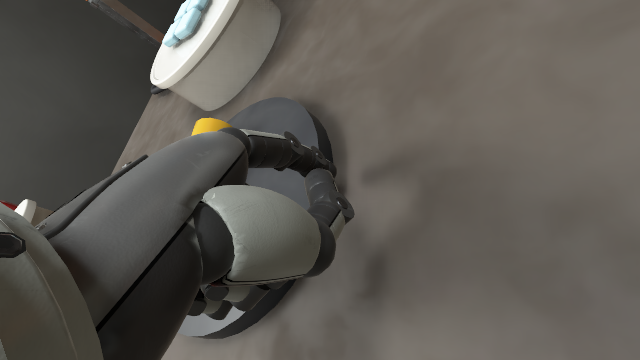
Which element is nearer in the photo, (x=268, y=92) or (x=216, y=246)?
(x=216, y=246)

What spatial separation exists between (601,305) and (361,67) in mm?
184

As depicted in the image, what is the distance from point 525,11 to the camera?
170 millimetres

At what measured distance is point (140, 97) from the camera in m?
2.972

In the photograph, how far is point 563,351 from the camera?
0.107 meters

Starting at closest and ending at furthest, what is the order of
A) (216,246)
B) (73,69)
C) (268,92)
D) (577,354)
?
1. (216,246)
2. (577,354)
3. (268,92)
4. (73,69)

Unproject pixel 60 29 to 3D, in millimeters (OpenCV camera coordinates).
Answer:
(-1934, -1122, 2576)

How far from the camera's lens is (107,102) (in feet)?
9.163

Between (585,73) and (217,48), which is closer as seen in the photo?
(585,73)

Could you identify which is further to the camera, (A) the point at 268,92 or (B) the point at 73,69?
(B) the point at 73,69

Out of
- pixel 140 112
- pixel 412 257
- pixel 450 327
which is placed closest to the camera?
pixel 450 327

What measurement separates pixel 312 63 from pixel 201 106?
0.512 ft

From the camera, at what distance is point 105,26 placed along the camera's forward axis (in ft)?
9.141

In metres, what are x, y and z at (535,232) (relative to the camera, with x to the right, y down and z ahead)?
(0.079, 0.019, 0.126)

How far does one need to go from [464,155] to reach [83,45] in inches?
130.71

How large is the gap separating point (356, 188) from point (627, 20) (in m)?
0.134

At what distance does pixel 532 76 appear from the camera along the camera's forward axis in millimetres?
153

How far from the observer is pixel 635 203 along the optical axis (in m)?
0.111

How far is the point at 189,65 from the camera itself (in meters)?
0.315

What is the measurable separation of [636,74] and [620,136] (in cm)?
2.6

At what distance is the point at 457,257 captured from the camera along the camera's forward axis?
0.141 m

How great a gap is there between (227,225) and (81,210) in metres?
0.027

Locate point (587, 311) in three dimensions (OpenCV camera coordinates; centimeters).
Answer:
(8.3, 4.1, 10.8)
